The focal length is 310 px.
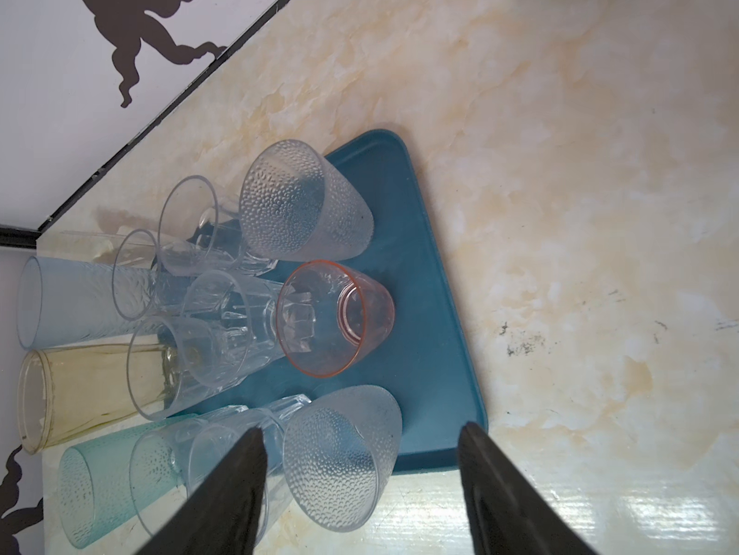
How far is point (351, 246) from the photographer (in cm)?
25.4

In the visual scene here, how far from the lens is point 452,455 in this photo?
24.7 cm

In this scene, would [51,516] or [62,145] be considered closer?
[62,145]

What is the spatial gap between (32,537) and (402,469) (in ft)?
2.602

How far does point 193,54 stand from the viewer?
0.417 m

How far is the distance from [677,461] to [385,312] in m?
0.196

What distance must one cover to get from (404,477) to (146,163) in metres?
0.554

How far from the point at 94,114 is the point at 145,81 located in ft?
0.349

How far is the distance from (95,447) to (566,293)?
42.1 cm

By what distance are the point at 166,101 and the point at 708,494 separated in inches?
27.16

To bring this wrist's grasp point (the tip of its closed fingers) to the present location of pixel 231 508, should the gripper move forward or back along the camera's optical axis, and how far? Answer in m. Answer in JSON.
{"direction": "back", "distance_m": 0.022}

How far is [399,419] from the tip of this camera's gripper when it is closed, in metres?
0.175

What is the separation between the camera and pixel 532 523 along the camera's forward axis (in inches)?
2.46

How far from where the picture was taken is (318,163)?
20.3 centimetres

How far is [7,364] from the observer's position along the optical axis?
0.608 meters

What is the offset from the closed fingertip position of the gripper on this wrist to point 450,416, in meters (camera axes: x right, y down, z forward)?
(0.065, 0.054, 0.154)

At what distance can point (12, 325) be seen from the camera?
62.8 centimetres

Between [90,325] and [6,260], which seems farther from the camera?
[6,260]

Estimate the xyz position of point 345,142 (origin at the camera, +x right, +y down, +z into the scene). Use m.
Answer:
(-0.025, -0.131, 0.318)

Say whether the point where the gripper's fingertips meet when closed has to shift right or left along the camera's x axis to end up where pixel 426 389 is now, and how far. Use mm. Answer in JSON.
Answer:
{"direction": "right", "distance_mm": 48}

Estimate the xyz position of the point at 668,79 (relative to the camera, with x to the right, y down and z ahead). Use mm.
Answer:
(197, -122, 205)

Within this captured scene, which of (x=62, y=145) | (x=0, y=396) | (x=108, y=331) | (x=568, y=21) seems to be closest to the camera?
(x=568, y=21)

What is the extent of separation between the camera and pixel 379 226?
28.9 cm

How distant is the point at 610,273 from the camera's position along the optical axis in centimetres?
21.3

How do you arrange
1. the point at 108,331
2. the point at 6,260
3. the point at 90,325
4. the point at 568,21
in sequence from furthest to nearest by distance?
the point at 6,260
the point at 108,331
the point at 90,325
the point at 568,21

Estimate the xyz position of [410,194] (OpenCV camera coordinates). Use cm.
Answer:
(3.6, -6.9, 27.8)

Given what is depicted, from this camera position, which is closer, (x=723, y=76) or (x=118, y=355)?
(x=723, y=76)
